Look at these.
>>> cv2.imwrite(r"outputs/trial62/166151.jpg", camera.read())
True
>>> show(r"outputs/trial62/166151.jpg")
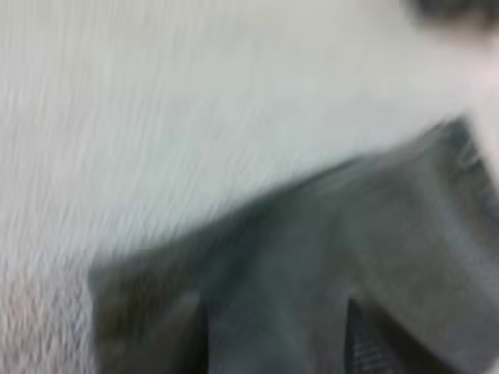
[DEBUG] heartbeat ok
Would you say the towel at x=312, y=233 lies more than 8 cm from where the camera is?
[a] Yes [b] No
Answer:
a
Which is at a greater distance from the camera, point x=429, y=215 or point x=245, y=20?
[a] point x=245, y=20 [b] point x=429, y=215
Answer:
a
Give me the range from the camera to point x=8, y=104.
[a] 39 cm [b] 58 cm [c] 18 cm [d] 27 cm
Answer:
c
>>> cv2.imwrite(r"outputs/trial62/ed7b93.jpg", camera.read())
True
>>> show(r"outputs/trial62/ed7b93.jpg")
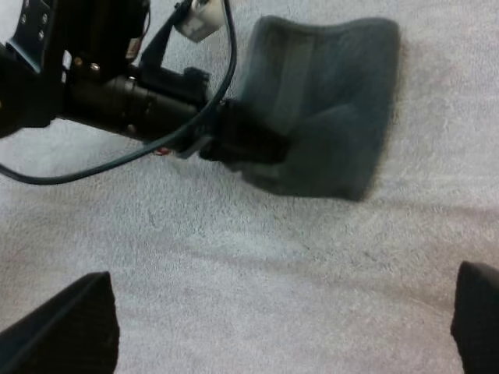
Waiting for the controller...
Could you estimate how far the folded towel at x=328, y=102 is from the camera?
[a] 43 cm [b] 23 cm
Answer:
a
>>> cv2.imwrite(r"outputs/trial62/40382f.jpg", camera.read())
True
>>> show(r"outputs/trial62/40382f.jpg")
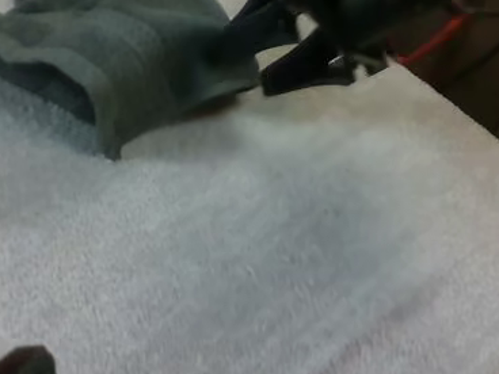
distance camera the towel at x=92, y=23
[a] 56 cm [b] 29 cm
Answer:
a
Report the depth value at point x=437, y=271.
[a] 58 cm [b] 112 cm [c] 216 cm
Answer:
a
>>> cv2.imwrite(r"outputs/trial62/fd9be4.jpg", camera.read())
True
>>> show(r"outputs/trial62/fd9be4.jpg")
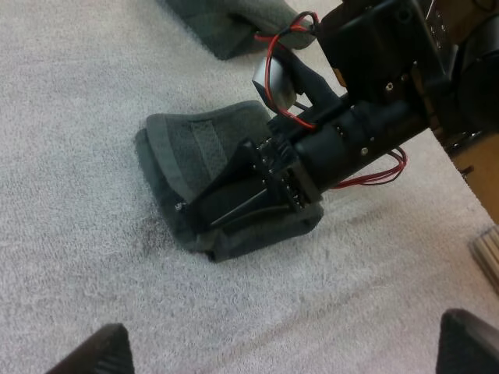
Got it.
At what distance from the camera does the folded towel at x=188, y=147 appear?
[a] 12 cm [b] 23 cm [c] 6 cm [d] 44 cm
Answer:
d
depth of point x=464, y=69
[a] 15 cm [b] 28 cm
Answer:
b
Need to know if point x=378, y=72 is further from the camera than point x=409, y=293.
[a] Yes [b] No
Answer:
b
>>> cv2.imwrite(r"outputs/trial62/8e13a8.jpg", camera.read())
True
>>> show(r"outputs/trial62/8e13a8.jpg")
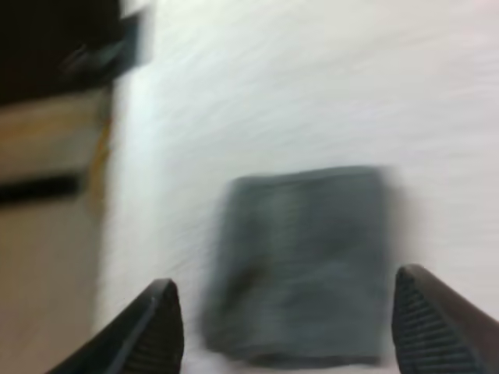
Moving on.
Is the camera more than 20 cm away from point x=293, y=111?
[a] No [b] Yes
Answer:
b
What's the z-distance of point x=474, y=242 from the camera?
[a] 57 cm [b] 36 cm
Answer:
b
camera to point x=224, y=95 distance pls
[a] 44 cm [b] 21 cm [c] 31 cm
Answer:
a
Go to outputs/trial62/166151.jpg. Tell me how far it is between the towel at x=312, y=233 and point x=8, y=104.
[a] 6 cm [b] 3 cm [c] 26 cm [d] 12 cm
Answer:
d
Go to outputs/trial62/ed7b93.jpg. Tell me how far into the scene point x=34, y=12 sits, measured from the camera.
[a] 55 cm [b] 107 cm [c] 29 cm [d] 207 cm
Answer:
c
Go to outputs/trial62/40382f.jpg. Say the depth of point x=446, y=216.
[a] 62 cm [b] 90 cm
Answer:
a
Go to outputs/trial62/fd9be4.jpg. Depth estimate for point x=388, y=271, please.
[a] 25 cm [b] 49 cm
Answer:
b
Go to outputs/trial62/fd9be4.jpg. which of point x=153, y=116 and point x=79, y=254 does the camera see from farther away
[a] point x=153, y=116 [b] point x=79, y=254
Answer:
a
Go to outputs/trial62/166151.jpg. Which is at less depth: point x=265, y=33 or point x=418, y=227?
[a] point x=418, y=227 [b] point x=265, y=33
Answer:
a
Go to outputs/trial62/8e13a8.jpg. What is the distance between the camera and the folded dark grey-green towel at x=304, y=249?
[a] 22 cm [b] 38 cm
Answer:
b
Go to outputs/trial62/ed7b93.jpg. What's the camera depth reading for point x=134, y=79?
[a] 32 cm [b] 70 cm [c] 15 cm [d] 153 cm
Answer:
a
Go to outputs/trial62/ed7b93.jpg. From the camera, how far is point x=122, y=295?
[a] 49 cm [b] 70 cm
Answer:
a
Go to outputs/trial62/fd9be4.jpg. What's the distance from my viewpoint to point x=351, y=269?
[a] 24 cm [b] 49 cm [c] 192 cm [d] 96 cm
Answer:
b
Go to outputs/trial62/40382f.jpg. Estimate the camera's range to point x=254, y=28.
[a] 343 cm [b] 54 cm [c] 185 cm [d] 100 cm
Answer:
b
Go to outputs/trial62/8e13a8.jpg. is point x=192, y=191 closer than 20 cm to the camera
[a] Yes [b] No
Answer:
b
